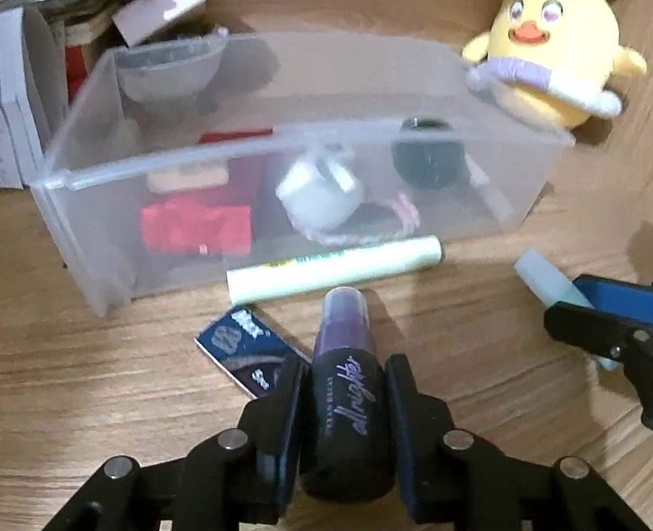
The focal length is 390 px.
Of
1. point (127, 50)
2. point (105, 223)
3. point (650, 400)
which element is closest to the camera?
point (650, 400)

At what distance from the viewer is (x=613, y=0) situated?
0.266m

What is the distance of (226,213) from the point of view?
0.145 meters

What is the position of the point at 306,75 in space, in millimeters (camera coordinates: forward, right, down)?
(262, -17, -141)

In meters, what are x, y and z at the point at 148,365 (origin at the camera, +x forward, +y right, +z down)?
(0.147, -0.076, 0.042)

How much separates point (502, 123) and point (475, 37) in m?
0.252

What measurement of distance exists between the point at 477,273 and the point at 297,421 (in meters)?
0.146

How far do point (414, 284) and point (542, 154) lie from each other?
0.101 meters

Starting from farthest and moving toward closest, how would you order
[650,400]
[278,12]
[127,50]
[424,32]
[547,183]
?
1. [424,32]
2. [278,12]
3. [547,183]
4. [127,50]
5. [650,400]

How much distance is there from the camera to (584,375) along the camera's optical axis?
0.522 ft

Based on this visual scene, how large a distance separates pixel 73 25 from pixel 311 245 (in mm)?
243

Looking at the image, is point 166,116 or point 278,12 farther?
point 278,12

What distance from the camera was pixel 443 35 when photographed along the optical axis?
378 mm

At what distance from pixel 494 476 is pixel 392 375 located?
47 mm

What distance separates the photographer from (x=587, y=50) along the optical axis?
25.8 centimetres

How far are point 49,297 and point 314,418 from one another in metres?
0.158

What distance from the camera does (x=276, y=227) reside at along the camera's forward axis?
161mm

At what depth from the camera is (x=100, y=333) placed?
0.153 m

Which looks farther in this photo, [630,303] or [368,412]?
[630,303]

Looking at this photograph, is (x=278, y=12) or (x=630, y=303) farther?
(x=278, y=12)

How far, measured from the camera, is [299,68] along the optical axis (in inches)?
10.07

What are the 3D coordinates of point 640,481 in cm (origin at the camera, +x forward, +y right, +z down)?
(11.6, 15.1, 10.6)

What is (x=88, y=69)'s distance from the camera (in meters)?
0.224
